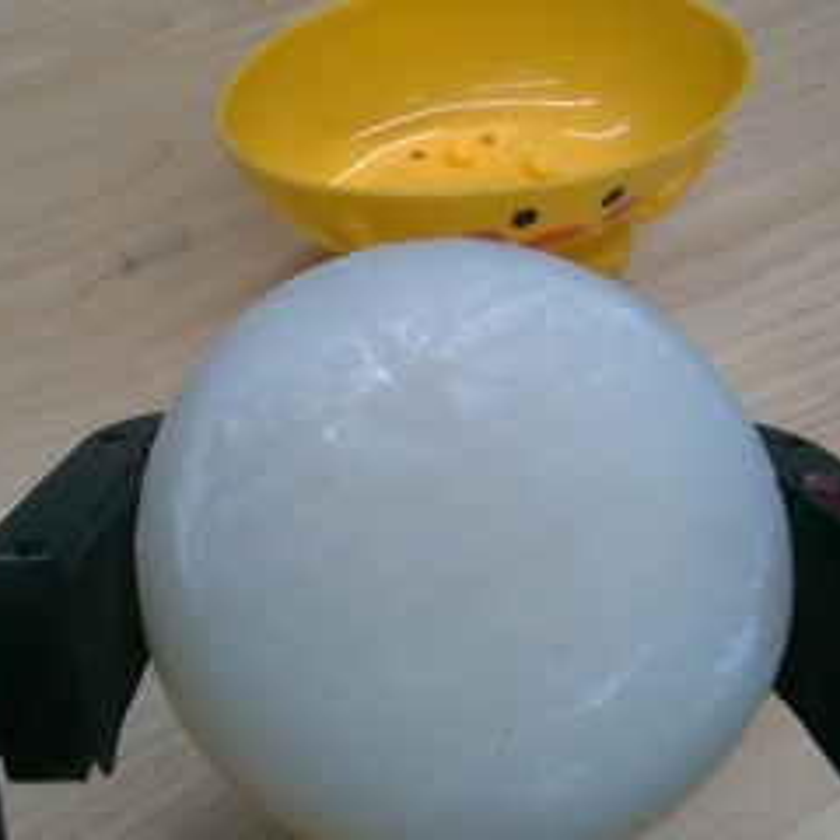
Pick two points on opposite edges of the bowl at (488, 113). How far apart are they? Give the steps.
Actual span ≈ 10.7 cm
Opposite edges: (222, 138), (719, 138)
Apparent span = 719 − 222 = 497 px
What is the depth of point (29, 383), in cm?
18.9
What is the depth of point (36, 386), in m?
0.189
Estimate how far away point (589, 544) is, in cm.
6.9
